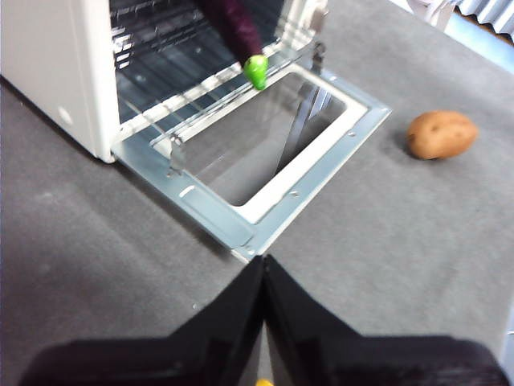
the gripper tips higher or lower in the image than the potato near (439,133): lower
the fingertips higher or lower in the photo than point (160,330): higher
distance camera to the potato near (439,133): 45.1 cm
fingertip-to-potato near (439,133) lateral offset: 21.6 cm right
